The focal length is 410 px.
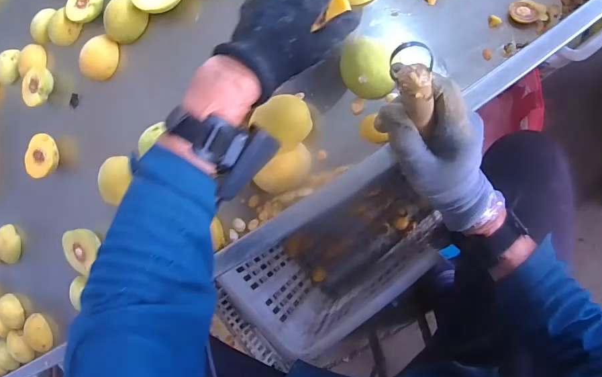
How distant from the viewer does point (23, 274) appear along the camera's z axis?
0.60m

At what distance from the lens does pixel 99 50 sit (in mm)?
491

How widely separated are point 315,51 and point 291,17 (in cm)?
3.9

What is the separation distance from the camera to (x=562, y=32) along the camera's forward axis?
324 millimetres

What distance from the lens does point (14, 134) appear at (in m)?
0.59

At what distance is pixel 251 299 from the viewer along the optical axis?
625 mm

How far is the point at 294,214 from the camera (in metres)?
0.41

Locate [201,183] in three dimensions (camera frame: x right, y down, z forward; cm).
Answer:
(-7.8, -0.3, 31.6)

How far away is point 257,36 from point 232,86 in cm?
4.5

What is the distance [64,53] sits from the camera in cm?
54.7

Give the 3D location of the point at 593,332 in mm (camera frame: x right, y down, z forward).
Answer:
(252, 136, 281)

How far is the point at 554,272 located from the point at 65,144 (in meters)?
0.64

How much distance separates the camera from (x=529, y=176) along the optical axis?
39.0 centimetres

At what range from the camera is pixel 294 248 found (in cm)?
86.2

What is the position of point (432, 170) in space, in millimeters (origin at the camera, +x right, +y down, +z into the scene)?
(102, -13, 310)
